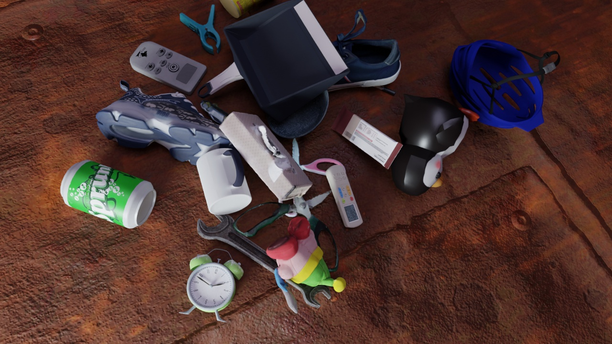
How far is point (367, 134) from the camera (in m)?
0.86
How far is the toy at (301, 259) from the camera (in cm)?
74.7
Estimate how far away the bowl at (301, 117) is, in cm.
88.3
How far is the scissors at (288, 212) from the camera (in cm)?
81.1
